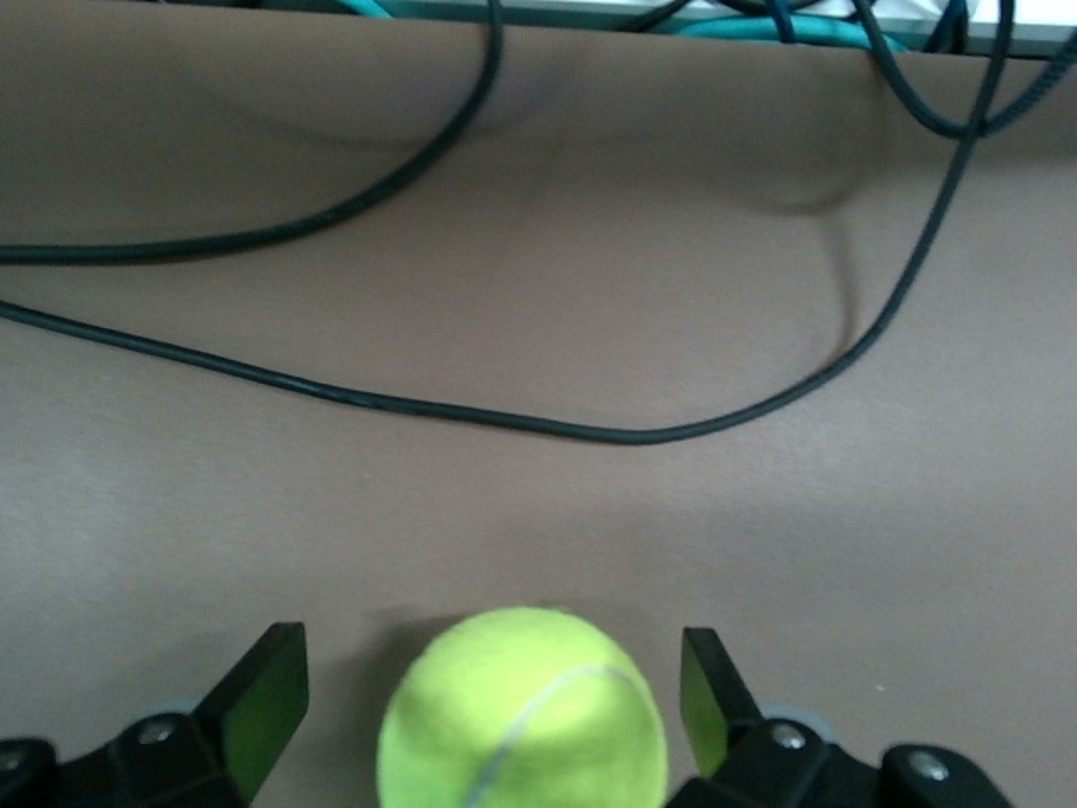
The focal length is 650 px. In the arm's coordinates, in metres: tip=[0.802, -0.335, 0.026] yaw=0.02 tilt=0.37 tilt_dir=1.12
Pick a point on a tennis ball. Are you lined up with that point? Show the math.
Tennis ball: pixel (524, 712)
Where the gripper would land: (499, 643)
Offset right in the picture ≈ 0.003 m
Offset up in the picture ≈ -0.011 m
Picture right, in the arm's axes = (cos(yaw), sin(yaw)) = (cos(0.02), sin(0.02)) = (1.000, 0.020)
Picture up, in the arm's axes = (-sin(yaw), cos(yaw)) = (-0.020, 1.000)
Move = offset right × picture right + offset up × picture up = 0.003 × (1.000, 0.020) + (-0.011) × (-0.020, 1.000) = (0.003, -0.011) m
Goal = tip + move = (0.802, -0.335) + (0.003, -0.011) = (0.805, -0.346) m
Length of the move = √(0.003² + (-0.011)²) = 0.011 m
Lined up (within 0.02 m)? 0.011 < 0.02, so yes
